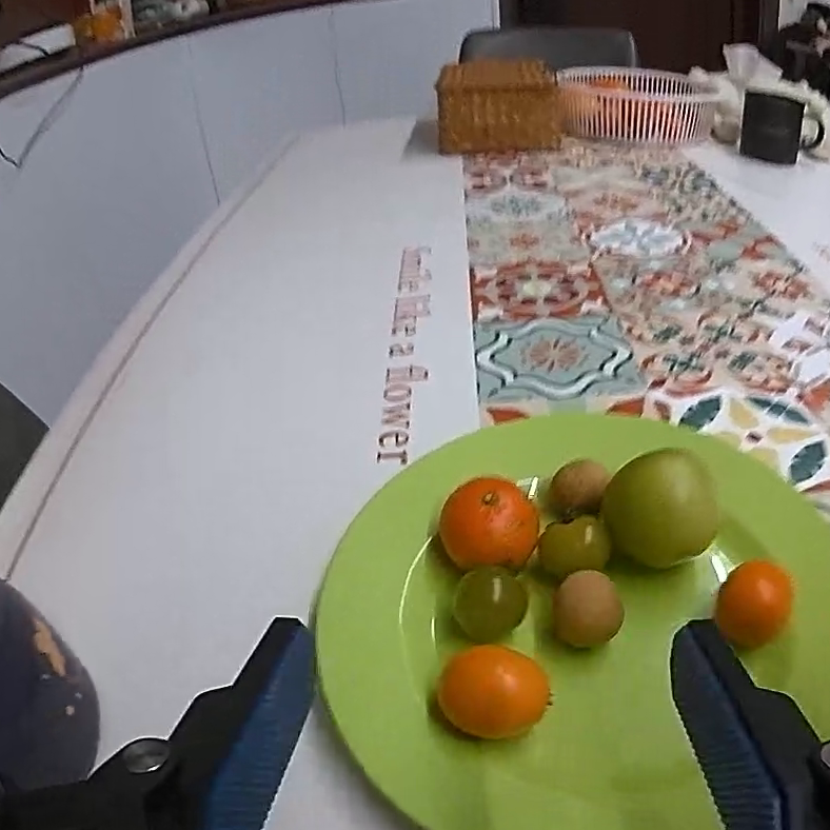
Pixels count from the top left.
Question: Which of the orange @ (491, 691) or the black mug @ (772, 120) could be photographed in full against the smaller backdrop?
Answer: the orange

Question: Which of the image's two halves, right or left, should you print if you want the black mug out of the print?
Answer: left

Question: If you index the photo as a matrix with rows counted from the top, does the black mug sit in an earlier row than the orange @ (491, 691)?
Answer: yes

Question: To pan the camera from the orange @ (491, 691) toward the black mug, which way should it not turn, right or left?
Answer: left

Question: Looking from the bottom of the picture upward, is the orange @ (491, 691) seen earlier than the black mug?
Answer: yes

Question: If the black mug and the orange @ (491, 691) were lined up directly in front of the lens without changing how far each is from it, which would stay fully visible, the black mug or the orange @ (491, 691)?
Answer: the orange

